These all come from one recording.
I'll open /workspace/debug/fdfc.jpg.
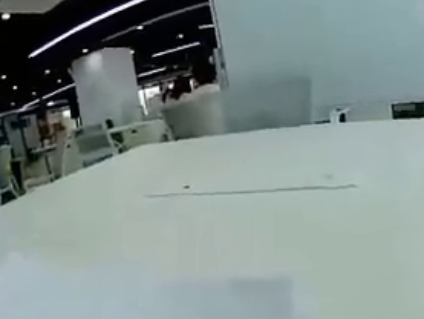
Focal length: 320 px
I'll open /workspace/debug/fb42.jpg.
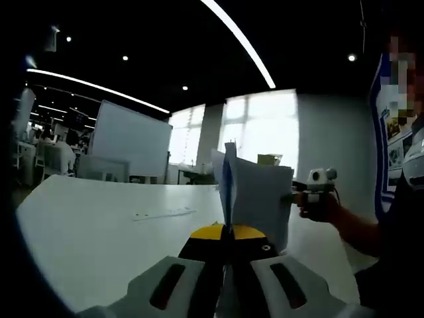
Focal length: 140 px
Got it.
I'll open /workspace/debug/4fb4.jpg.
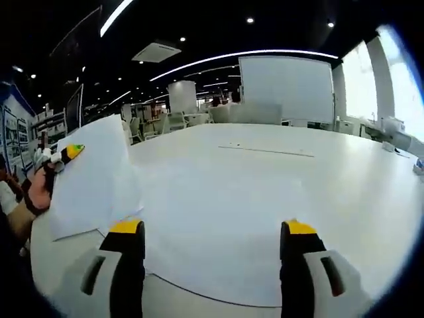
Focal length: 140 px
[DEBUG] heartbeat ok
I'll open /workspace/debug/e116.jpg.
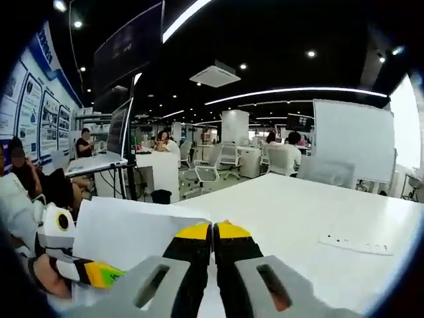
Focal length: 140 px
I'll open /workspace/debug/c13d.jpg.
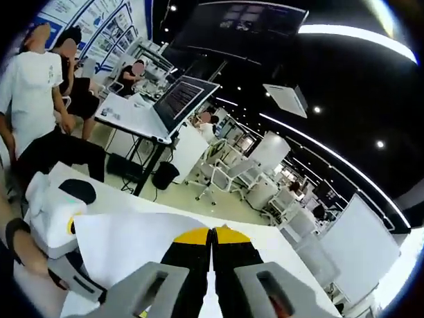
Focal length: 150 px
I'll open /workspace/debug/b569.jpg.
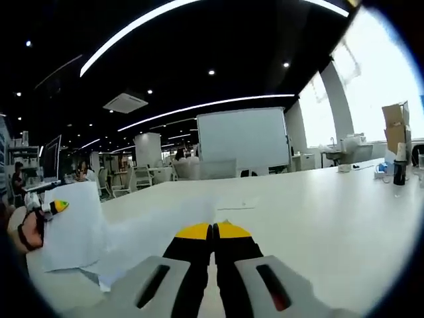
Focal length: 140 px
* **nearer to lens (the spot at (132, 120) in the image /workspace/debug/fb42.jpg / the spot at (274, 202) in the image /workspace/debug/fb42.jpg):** spot at (274, 202) in the image /workspace/debug/fb42.jpg
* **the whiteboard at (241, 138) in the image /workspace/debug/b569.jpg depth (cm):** 132.6
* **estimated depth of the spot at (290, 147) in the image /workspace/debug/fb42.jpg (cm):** 236.6
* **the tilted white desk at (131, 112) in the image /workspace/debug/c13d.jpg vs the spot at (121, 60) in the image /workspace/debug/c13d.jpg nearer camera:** tilted white desk at (131, 112) in the image /workspace/debug/c13d.jpg
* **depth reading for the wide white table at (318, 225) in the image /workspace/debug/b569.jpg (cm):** 22.8
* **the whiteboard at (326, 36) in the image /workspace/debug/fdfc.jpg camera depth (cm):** 112.5
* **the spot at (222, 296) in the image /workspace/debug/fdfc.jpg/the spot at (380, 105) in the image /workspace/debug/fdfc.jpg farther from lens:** spot at (380, 105) in the image /workspace/debug/fdfc.jpg
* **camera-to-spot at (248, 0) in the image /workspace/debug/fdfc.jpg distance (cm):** 116.6
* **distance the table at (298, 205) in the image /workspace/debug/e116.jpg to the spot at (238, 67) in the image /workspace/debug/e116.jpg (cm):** 350.2
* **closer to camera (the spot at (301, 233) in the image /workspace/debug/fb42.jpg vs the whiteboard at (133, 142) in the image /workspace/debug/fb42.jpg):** spot at (301, 233) in the image /workspace/debug/fb42.jpg
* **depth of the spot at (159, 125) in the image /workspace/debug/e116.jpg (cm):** 559.7
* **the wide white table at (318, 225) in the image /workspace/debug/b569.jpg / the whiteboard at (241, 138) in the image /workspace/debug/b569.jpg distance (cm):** 115.8
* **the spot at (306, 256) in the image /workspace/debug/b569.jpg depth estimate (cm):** 15.2
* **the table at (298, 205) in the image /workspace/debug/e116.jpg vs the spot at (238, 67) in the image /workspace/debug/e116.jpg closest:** table at (298, 205) in the image /workspace/debug/e116.jpg
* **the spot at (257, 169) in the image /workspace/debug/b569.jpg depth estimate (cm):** 131.8
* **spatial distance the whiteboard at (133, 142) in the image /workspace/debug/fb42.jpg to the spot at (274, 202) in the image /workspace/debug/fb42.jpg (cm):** 126.7
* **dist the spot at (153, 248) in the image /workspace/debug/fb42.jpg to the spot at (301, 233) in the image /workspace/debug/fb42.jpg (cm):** 45.8
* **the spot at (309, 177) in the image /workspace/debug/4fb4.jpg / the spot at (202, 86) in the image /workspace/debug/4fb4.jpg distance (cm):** 589.9
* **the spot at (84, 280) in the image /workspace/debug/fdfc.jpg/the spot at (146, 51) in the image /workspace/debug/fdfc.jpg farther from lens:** spot at (146, 51) in the image /workspace/debug/fdfc.jpg
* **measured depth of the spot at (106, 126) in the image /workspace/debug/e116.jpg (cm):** 355.7
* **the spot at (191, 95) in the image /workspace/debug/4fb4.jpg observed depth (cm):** 538.5
